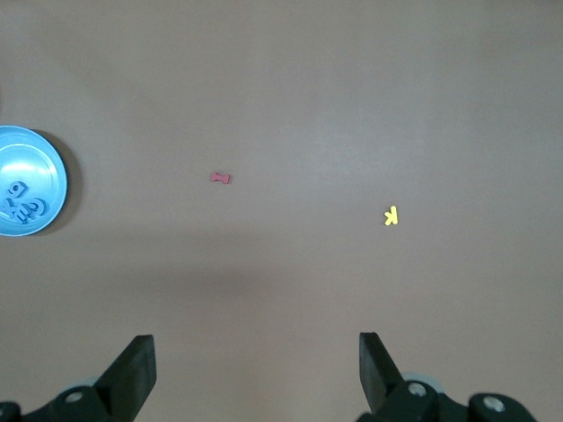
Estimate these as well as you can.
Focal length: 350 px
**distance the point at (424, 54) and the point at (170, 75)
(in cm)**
45.6 cm

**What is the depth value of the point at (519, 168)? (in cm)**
62.6 cm

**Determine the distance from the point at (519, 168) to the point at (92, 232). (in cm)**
79.8 cm

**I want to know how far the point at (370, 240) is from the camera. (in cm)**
64.2 cm

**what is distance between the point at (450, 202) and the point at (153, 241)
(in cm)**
55.3 cm

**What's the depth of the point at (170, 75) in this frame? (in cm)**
62.4 cm

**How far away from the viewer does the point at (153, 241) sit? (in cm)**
64.9 cm

